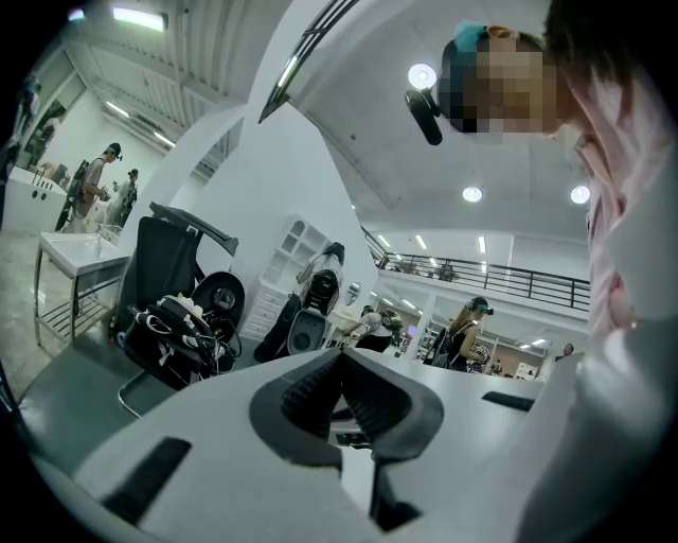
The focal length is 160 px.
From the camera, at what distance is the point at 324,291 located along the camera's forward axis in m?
1.462

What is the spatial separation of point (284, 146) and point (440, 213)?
5.531 m

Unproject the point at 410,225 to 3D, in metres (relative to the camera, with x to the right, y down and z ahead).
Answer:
(2.857, -1.784, 5.893)

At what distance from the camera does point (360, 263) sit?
3.570 m

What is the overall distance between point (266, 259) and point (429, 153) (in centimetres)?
519.9

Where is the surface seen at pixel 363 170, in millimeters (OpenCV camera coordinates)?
(965, -3804, 5442)

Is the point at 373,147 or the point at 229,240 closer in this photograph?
the point at 229,240

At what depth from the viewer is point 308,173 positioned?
8.160 ft

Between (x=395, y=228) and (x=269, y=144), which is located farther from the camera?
(x=395, y=228)

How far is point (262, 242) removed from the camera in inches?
88.37

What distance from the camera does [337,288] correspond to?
4.838ft

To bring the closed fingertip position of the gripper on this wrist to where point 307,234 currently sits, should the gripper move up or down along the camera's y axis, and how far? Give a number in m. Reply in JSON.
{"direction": "up", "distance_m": 0.623}

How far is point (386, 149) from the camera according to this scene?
4309mm

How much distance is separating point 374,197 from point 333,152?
2.434 metres

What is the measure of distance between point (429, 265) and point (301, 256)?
4.904 m

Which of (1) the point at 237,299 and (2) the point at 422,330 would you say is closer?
(1) the point at 237,299

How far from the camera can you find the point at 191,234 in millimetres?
764

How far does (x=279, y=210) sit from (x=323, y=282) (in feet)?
5.160

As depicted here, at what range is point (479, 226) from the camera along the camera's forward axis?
440.0 centimetres

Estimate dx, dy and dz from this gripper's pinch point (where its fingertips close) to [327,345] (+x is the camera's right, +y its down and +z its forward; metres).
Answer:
(-0.214, 1.409, 2.828)

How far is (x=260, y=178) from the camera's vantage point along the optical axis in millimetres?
2067

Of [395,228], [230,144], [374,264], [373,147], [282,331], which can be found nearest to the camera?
[282,331]

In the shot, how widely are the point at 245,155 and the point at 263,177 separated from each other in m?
0.452

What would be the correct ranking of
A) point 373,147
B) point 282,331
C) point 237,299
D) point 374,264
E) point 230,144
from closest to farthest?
point 237,299 → point 282,331 → point 230,144 → point 374,264 → point 373,147

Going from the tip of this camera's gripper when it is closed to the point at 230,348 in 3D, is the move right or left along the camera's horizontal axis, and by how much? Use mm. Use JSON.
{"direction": "left", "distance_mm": 639}

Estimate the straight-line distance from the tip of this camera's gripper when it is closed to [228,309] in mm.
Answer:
1029

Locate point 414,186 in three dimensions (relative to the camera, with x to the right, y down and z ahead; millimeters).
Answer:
(2700, -2984, 4955)
